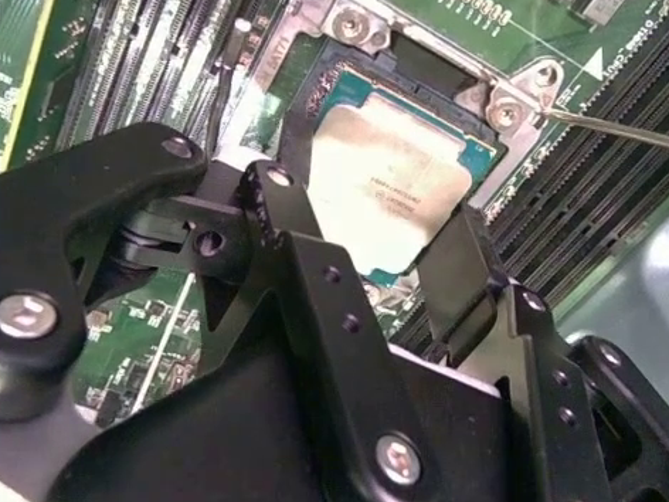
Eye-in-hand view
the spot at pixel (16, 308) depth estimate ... 6.2 cm.
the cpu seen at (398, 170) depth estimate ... 14.7 cm.
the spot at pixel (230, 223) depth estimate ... 10.7 cm.
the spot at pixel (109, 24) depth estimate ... 13.4 cm.
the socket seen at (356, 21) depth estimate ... 13.1 cm.
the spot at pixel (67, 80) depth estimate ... 13.2 cm.
